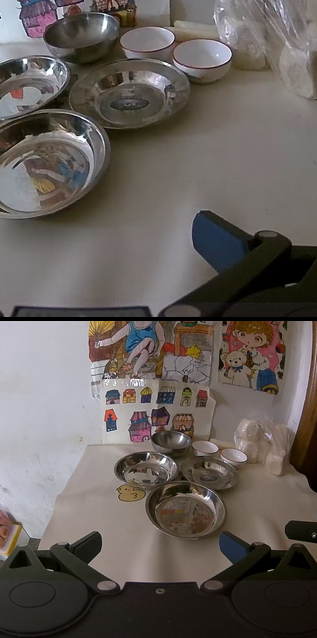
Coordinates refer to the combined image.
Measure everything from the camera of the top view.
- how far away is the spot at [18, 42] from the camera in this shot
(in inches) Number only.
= 24.7
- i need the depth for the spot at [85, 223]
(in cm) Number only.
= 33.8
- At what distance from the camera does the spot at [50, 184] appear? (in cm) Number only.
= 36.7
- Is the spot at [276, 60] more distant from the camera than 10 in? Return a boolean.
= true
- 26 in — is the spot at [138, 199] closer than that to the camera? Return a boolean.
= true
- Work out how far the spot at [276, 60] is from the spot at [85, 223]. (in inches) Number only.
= 13.5
